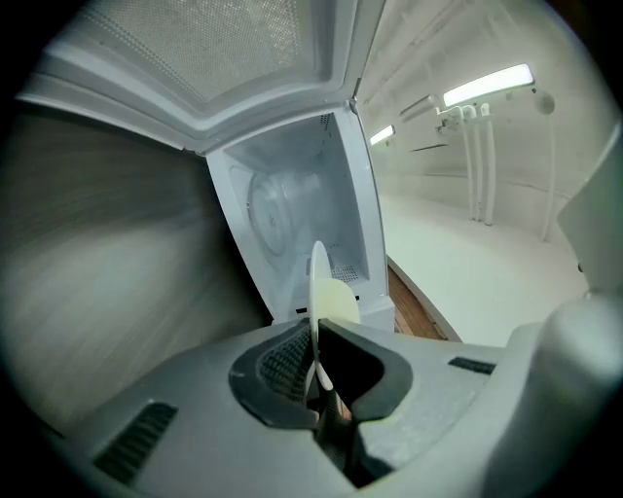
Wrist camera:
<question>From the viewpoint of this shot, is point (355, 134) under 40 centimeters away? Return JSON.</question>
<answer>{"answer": true}</answer>
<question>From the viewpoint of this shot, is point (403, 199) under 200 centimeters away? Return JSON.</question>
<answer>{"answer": false}</answer>
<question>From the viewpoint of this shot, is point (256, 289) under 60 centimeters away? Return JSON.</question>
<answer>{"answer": true}</answer>
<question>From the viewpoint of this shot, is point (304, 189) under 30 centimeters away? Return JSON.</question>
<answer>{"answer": false}</answer>
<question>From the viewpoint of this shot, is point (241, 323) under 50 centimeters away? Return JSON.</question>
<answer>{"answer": true}</answer>
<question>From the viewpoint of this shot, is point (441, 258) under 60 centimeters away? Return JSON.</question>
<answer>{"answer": false}</answer>
